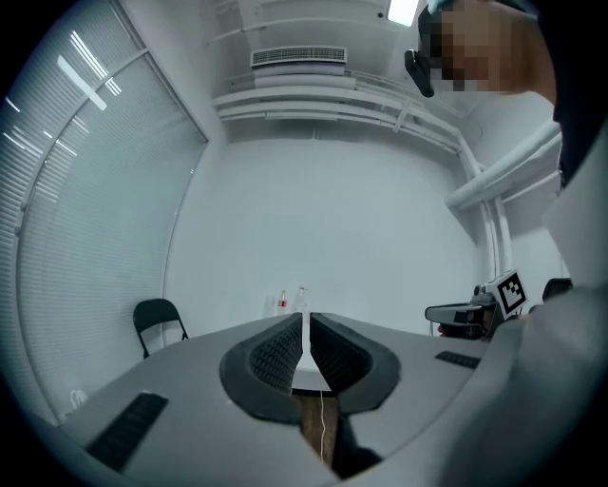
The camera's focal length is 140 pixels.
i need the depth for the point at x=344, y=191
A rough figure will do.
136 centimeters.

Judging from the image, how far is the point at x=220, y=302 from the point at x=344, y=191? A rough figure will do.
158 centimeters.

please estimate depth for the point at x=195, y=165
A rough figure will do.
115 centimeters.

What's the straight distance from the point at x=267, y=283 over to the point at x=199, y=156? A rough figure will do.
149 centimeters.

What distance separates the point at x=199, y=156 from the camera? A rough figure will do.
117 centimeters.

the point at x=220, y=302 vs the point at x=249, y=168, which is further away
The point at x=249, y=168.

